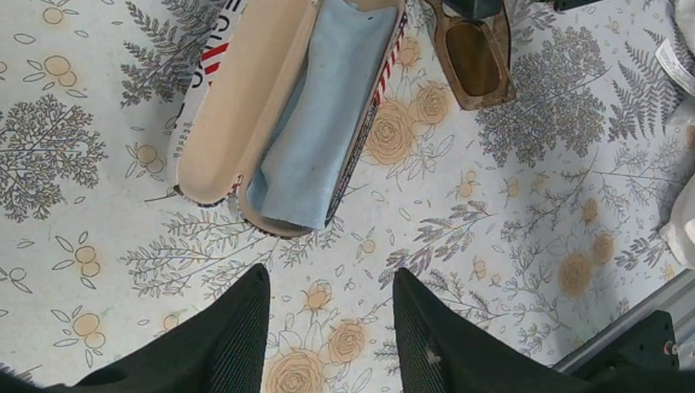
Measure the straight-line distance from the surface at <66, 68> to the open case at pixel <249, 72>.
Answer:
9.3 centimeters
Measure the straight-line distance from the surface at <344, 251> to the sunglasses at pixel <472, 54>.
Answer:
14.9 centimeters
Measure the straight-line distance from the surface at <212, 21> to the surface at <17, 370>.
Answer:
20.9 centimeters
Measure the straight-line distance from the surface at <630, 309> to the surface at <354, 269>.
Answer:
29.9 centimeters
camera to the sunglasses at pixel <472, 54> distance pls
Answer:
33.2 centimeters
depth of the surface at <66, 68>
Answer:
25.7 centimeters
